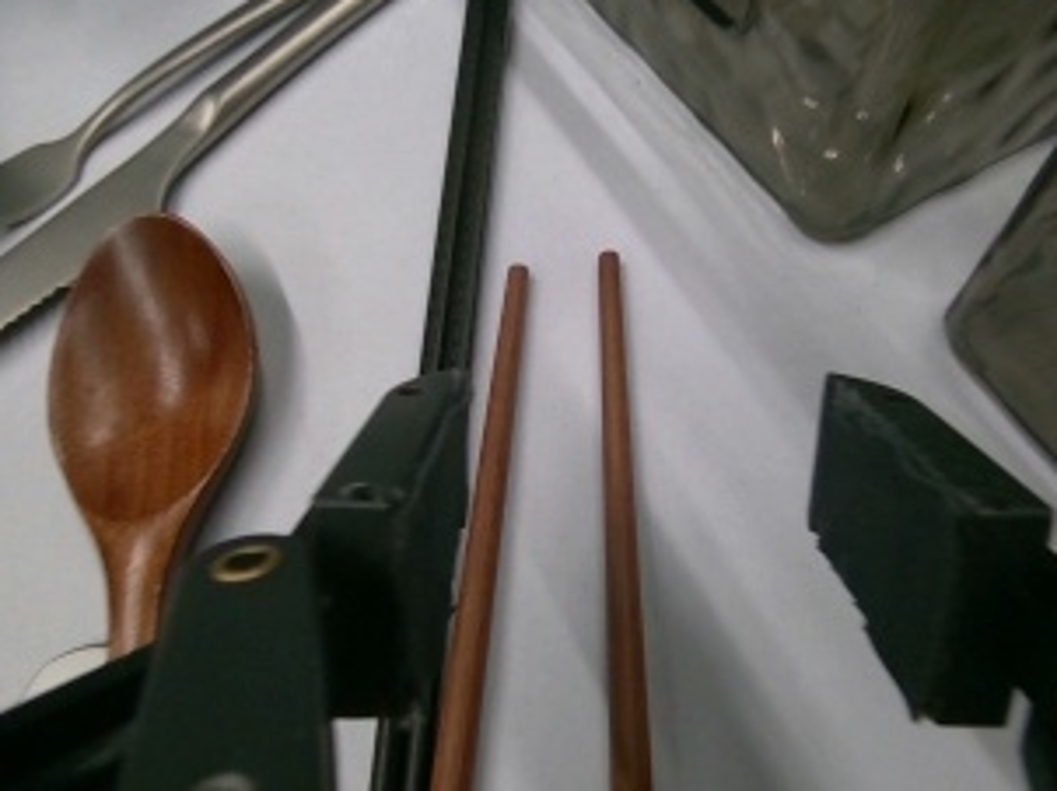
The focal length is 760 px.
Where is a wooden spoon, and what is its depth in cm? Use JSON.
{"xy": [155, 344], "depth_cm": 14.4}
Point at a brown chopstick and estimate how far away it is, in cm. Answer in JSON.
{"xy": [621, 537], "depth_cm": 13.4}
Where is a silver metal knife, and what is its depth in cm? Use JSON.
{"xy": [33, 271], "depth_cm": 17.1}
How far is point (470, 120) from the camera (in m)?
0.186
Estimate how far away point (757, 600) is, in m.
0.128
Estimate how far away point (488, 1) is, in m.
0.207
